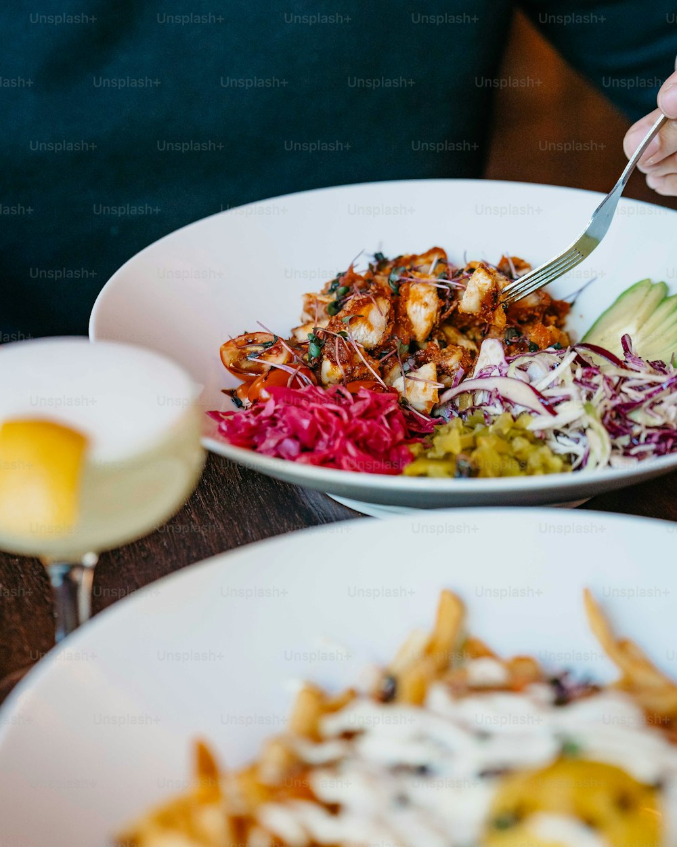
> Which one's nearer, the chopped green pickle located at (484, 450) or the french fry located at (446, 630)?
The french fry
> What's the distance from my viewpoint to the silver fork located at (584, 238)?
502 mm
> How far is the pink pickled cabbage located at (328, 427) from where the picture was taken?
435 mm
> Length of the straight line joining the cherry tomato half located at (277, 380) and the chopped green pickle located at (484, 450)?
96 mm
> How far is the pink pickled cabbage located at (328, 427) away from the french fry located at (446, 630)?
122 mm
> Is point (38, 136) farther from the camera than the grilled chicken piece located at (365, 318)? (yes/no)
Yes
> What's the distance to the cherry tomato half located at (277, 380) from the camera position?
466 mm
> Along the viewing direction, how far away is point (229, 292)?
512 mm
